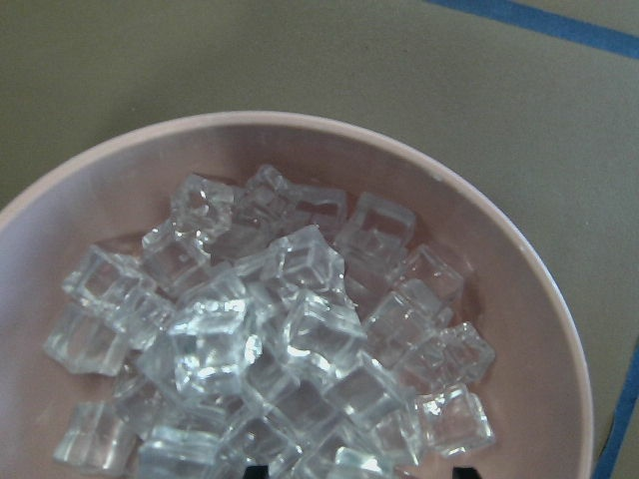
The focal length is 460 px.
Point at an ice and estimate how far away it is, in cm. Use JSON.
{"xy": [98, 443], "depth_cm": 18.2}
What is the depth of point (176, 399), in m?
0.161
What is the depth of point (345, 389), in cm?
16.6
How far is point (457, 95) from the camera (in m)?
0.221
